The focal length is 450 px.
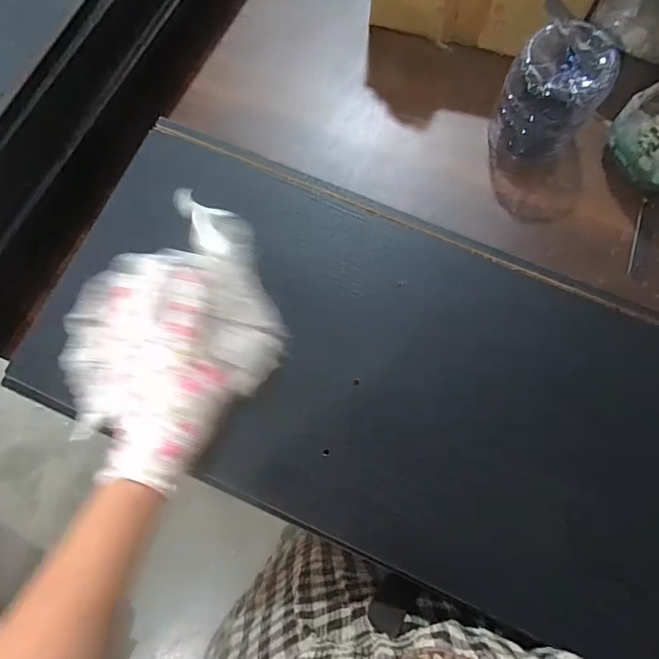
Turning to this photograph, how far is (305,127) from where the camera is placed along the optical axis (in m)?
0.54

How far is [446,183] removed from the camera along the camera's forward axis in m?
0.51

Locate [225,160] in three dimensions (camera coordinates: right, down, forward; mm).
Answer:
(-102, -166, 440)

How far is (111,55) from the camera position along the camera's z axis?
46.6 cm

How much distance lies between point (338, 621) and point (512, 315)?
306 millimetres

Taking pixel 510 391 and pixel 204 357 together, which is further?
pixel 510 391

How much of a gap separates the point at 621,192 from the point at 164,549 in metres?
1.31

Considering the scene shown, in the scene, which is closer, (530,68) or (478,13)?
(530,68)

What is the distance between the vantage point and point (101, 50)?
0.46 m

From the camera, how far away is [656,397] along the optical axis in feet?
1.26

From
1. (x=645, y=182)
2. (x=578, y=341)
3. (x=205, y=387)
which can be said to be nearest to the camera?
(x=205, y=387)

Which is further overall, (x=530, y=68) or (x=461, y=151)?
(x=461, y=151)

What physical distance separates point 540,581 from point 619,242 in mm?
361

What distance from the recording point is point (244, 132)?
0.53 metres

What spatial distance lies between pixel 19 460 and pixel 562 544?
1.44 metres

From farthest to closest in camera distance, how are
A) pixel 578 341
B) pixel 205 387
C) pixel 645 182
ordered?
pixel 645 182 → pixel 578 341 → pixel 205 387

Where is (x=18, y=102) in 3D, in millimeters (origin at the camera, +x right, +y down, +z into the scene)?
(-287, -210, 416)

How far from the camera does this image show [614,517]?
377mm

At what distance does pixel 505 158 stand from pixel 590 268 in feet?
0.53

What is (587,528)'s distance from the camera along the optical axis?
380mm

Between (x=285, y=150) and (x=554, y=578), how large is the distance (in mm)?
503

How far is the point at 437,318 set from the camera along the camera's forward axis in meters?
0.41

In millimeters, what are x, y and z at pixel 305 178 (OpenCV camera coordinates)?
(-23, -148, 438)
